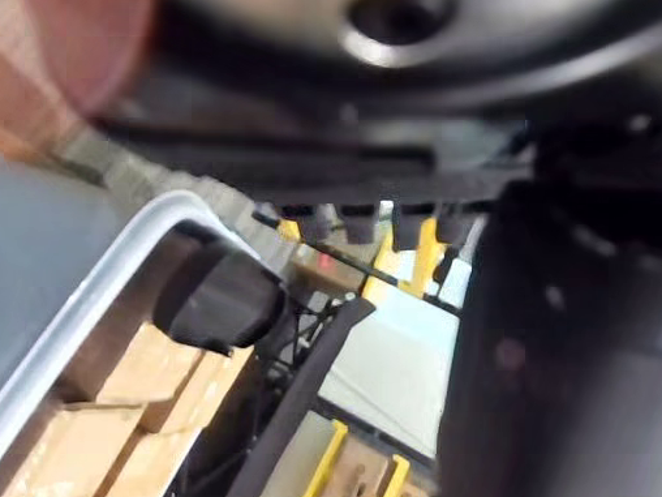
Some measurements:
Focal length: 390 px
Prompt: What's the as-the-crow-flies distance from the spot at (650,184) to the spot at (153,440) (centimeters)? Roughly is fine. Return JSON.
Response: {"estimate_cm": 82}

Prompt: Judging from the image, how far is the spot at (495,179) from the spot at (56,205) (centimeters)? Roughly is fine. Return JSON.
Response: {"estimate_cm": 54}

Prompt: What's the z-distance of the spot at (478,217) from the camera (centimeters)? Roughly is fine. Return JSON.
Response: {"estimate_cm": 8}

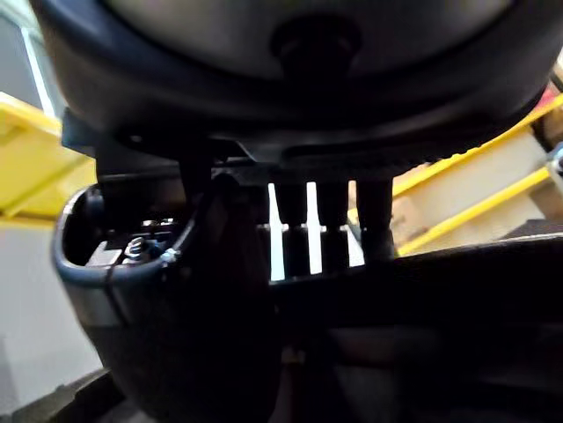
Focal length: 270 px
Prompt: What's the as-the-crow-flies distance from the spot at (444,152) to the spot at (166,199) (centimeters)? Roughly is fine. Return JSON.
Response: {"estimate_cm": 7}

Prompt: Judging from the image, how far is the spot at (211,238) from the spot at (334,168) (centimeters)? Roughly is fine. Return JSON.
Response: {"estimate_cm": 4}

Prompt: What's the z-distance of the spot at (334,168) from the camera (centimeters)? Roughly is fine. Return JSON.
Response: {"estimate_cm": 8}

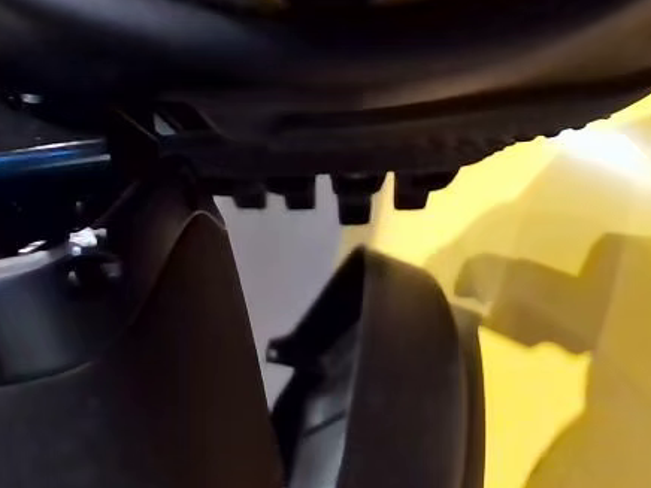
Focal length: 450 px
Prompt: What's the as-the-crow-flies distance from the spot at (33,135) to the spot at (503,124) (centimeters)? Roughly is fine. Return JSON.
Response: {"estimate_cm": 7}

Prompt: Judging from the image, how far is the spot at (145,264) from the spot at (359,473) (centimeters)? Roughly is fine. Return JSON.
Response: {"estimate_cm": 9}

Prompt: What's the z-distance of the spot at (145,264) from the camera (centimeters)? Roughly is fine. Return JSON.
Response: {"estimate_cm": 6}

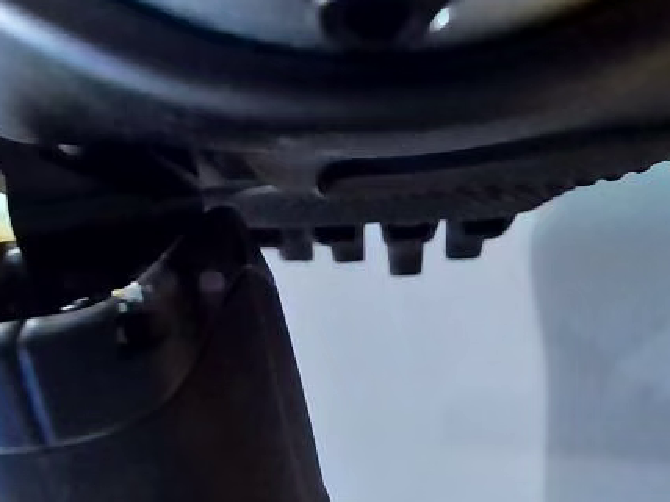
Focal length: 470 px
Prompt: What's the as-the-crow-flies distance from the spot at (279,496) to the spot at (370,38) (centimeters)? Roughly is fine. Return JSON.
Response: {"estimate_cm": 6}

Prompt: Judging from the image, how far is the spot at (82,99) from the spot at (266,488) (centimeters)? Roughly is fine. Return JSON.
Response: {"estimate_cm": 5}

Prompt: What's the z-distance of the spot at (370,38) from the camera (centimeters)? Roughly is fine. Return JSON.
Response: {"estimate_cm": 5}

